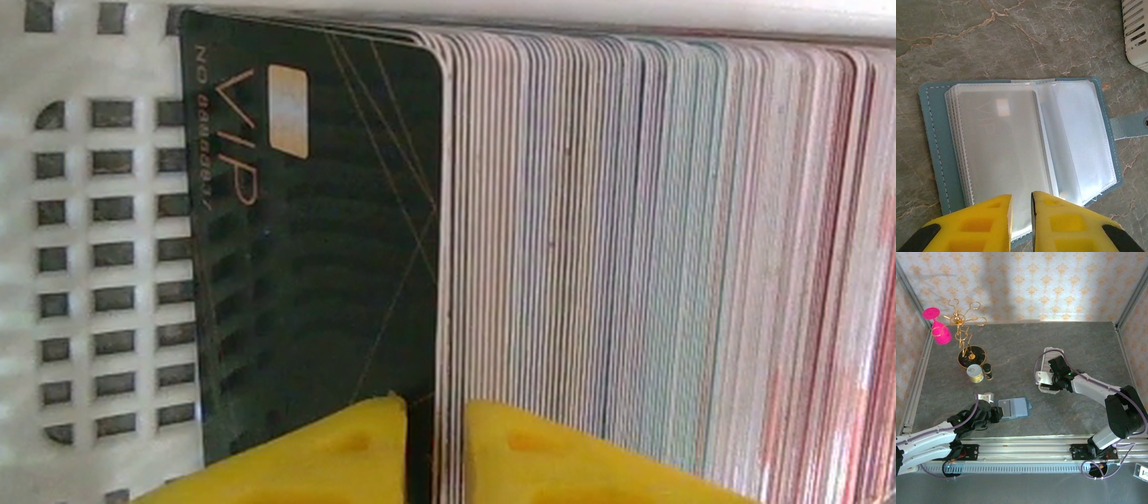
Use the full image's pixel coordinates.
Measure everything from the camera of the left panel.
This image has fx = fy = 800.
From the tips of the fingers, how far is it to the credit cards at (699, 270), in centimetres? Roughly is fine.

~4 cm.

